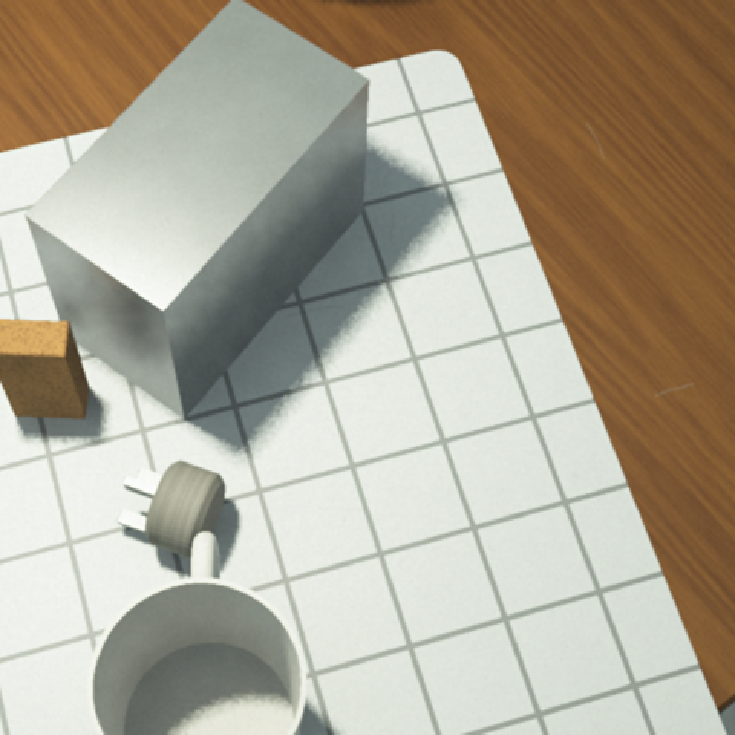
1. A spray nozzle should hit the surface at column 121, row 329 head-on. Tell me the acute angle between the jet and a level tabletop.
0 degrees.
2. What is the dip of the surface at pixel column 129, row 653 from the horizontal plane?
87 degrees.
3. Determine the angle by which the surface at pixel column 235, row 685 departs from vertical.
90 degrees.
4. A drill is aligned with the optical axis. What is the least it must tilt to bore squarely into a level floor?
25 degrees.
